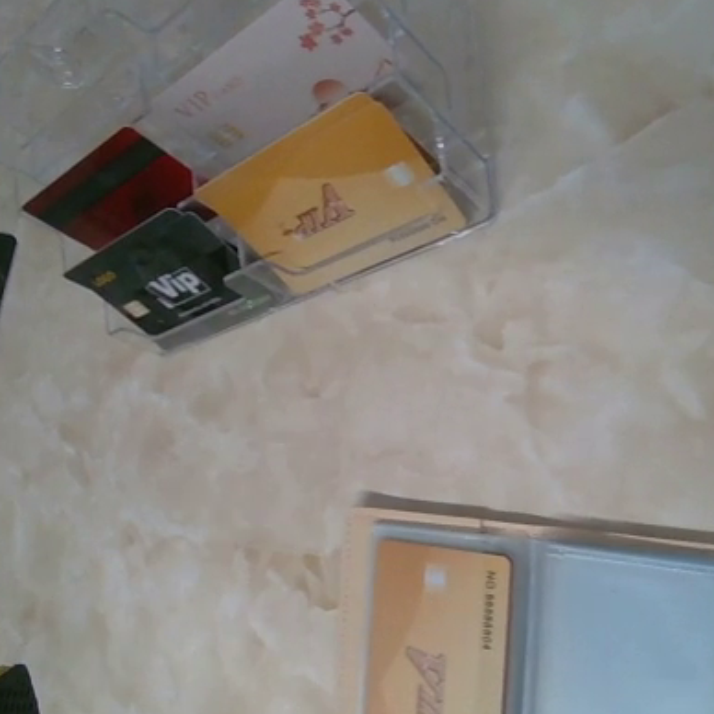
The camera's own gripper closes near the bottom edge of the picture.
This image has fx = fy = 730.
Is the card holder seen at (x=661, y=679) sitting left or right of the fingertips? right
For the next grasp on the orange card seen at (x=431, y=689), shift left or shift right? right
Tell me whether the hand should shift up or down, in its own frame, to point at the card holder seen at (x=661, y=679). down
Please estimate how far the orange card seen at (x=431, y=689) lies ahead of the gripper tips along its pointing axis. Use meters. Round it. 0.11 meters
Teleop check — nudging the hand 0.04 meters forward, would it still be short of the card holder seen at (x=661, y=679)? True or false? true
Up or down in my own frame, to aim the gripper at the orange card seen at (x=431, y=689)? down
